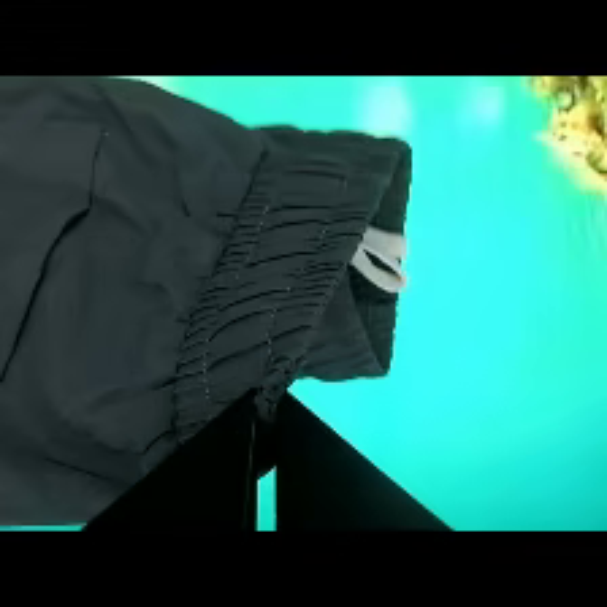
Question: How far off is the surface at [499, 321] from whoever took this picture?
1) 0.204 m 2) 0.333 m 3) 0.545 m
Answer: 2

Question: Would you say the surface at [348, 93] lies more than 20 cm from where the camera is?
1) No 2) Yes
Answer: 2

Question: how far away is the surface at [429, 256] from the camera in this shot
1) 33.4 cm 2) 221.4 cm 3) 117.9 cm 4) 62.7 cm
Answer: 1

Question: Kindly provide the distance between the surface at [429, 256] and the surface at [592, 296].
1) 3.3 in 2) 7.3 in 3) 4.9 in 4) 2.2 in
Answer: 1

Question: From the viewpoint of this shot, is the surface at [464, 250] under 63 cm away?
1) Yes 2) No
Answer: 1

